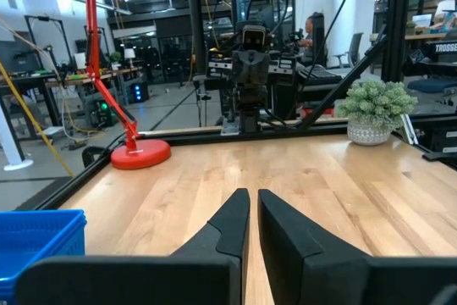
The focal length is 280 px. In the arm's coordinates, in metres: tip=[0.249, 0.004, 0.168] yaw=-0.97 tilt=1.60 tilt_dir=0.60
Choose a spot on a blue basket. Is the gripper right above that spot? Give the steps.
Blue basket: at (7, 240)
Spot straight below the gripper: below the image
Error right in the image ≈ -0.309 m
Error up in the image ≈ 0.198 m
Image right, in the arm's axes = (cos(yaw), sin(yaw)) = (cos(-0.97), sin(-0.97)) = (0.565, -0.825)
Image up, in the arm's axes = (-sin(yaw), cos(yaw)) = (0.825, 0.565)
Move = error right × image right + error up × image up = -0.309 × (0.565, -0.825) + 0.198 × (0.825, 0.565) = (-0.011, 0.367) m
Target = tip + move = (0.249, 0.004) + (-0.011, 0.367) = (0.238, 0.371) m
Distance to move = √((-0.011)² + 0.367²) = 0.367 m
Lined up (within 0.02 m)? 0.367 ≥ 0.02, so no
